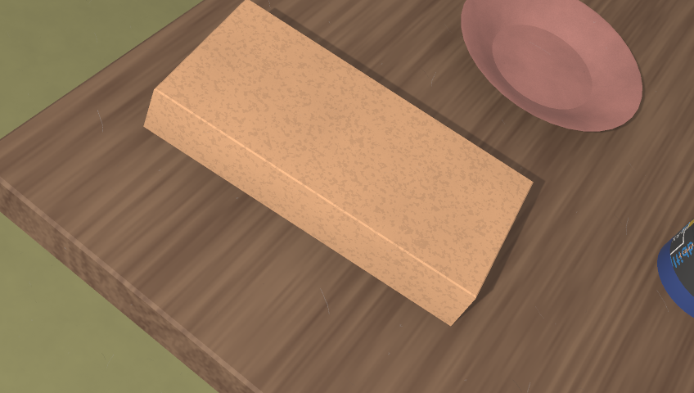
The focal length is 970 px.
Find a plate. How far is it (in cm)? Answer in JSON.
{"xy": [554, 60], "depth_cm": 74.4}
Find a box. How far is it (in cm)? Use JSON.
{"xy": [341, 158], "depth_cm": 57.0}
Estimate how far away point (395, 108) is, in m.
0.61
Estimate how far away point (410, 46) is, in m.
0.70
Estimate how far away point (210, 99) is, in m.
0.56
